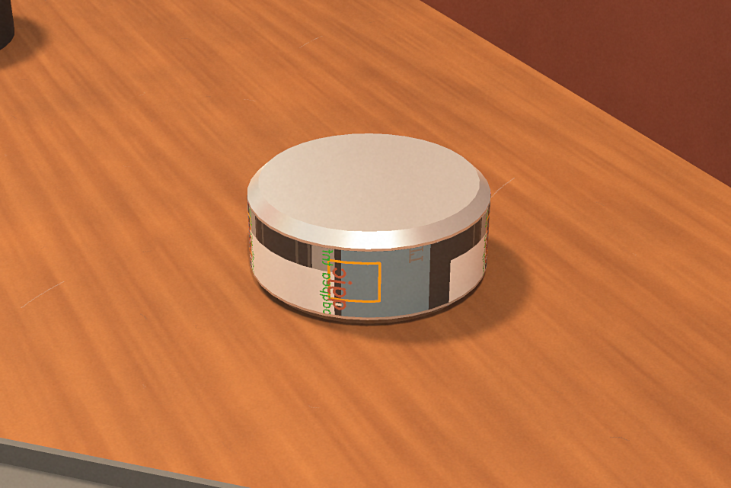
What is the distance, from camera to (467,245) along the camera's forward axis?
1.417 ft

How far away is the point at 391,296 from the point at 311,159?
0.068 m

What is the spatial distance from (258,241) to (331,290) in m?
0.033

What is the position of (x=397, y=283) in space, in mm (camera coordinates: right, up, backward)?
(10, -13, -422)

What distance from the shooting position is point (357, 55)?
2.140 feet

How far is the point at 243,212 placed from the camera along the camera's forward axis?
50.3 centimetres

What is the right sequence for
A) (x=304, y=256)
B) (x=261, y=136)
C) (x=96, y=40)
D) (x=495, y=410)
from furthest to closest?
(x=96, y=40)
(x=261, y=136)
(x=304, y=256)
(x=495, y=410)

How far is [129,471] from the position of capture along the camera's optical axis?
1.151 ft

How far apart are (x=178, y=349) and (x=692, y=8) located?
0.253 meters

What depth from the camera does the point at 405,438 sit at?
1.243 feet

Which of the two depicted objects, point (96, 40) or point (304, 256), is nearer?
point (304, 256)

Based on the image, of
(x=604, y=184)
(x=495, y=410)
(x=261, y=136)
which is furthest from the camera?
(x=261, y=136)

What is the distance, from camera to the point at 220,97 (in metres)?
0.604

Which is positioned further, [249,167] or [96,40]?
[96,40]

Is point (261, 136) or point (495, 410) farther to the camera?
point (261, 136)

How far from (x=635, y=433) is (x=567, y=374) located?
34 mm

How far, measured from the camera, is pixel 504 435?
0.380 metres

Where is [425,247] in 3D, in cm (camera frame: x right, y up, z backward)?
(1.9, -0.1, -41.9)

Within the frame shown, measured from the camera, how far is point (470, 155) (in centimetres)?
54.9

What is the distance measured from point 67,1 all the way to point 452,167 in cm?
35.0

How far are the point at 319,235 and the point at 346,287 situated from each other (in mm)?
19

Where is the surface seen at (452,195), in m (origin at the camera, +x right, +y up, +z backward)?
(0.030, 0.016, -0.439)

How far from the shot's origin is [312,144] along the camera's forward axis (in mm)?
475
